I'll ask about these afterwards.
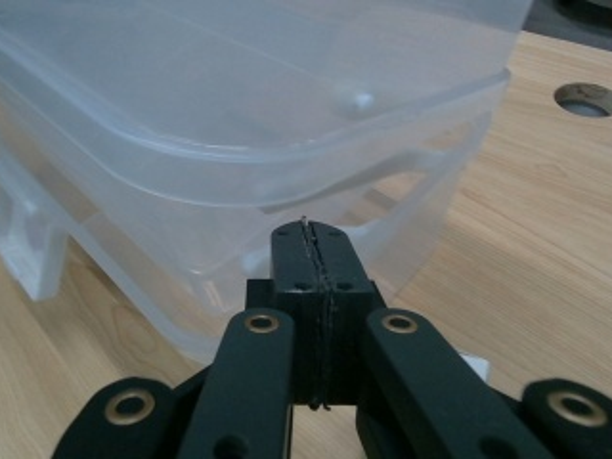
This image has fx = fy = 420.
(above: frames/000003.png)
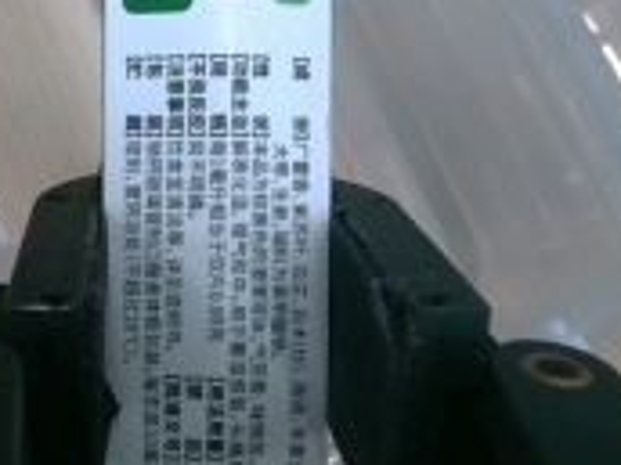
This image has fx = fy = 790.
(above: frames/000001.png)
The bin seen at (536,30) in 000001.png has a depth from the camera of 36.7 cm.
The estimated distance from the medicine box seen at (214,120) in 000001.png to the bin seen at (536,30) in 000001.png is 30.3 cm.
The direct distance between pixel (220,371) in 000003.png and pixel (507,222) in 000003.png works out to 27.2 cm.
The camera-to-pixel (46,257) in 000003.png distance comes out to 19.5 cm.
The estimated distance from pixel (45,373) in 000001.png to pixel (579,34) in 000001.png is 34.6 cm.
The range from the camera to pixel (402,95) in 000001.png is 34.8 cm.
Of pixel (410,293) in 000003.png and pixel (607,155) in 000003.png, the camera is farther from pixel (607,155) in 000003.png.
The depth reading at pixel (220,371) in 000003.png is 6.0 cm.
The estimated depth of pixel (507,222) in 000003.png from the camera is 28.8 cm.
